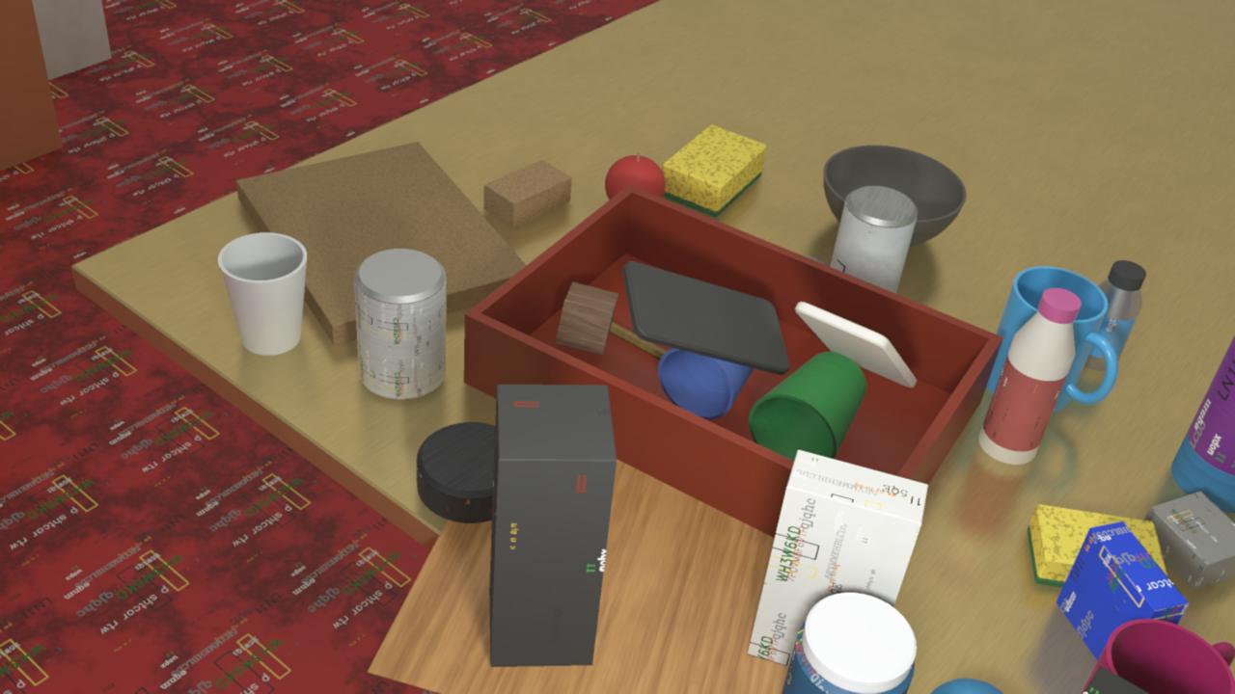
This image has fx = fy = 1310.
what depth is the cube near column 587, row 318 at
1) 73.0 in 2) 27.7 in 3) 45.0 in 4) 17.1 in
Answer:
3) 45.0 in
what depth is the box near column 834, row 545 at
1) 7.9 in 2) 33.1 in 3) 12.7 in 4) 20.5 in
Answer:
2) 33.1 in
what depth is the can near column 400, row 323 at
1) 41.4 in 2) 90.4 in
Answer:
1) 41.4 in
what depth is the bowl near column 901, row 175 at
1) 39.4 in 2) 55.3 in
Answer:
2) 55.3 in
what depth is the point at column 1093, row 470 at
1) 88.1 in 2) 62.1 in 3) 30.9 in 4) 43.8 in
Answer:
4) 43.8 in
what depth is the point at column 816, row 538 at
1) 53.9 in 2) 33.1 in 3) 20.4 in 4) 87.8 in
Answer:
2) 33.1 in
